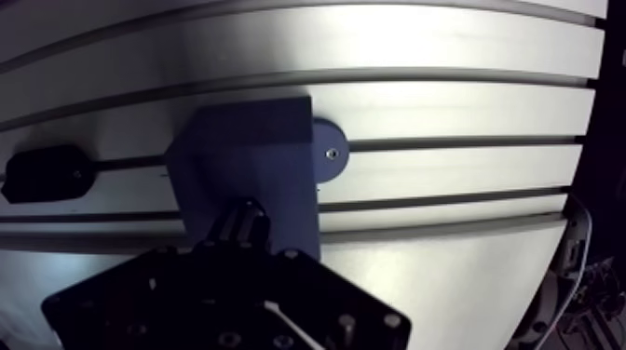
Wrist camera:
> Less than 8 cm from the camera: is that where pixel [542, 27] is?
no
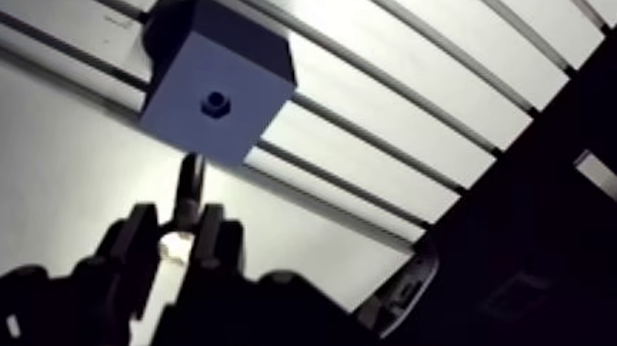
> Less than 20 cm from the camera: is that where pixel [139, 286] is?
yes
